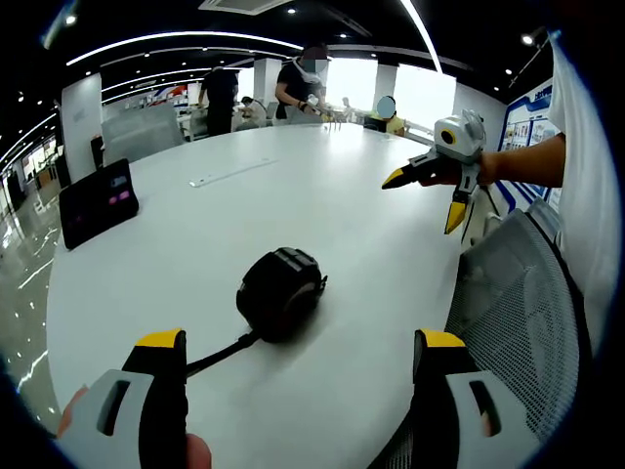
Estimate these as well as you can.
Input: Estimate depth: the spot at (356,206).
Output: 17.6 inches.
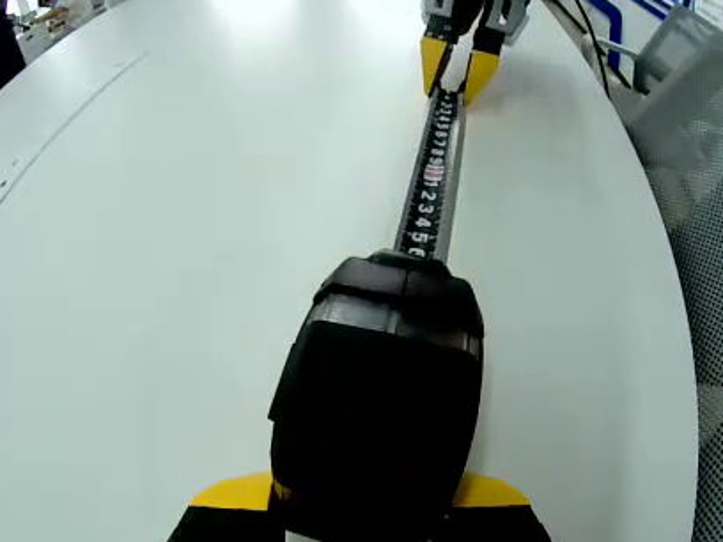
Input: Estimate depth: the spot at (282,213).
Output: 8.4 inches.
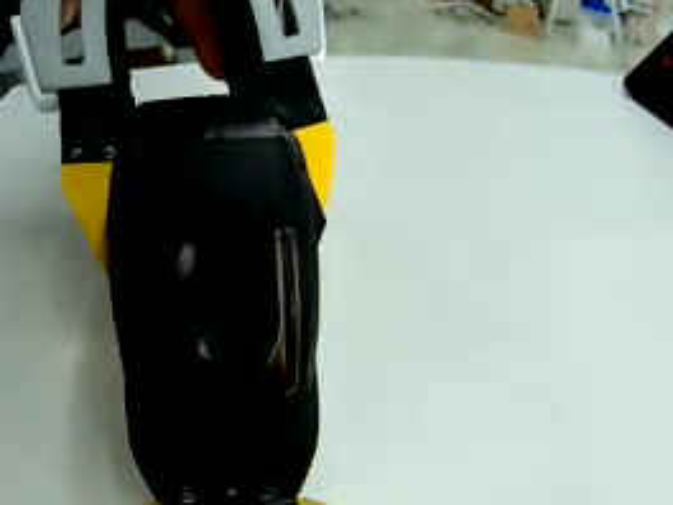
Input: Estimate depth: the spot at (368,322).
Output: 8.0 inches.
